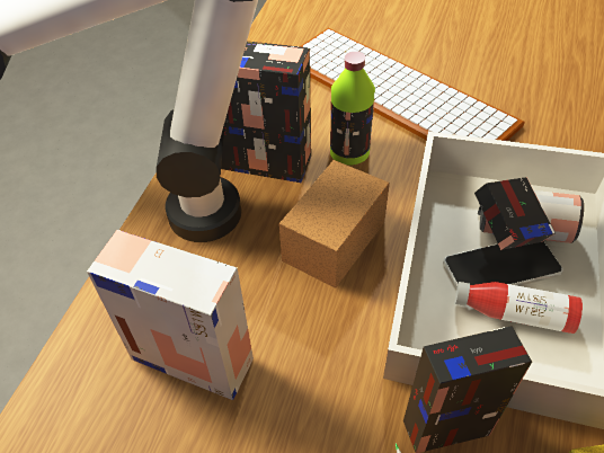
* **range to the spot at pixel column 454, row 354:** 23 inches
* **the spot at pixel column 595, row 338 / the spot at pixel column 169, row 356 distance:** 21 inches
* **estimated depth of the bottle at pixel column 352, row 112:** 37 inches
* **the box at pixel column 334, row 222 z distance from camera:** 32 inches
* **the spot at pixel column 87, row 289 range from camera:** 34 inches
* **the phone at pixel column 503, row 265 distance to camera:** 34 inches
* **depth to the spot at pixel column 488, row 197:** 33 inches
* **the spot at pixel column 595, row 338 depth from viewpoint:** 32 inches
